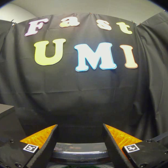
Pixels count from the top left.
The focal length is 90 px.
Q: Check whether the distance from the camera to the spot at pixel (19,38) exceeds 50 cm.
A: Yes.
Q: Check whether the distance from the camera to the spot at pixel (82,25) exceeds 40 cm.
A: Yes.
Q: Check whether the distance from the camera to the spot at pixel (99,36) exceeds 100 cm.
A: No.
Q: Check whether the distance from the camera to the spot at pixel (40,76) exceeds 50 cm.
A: Yes.
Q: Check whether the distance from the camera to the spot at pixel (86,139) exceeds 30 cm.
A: Yes.
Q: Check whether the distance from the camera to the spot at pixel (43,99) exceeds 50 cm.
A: Yes.
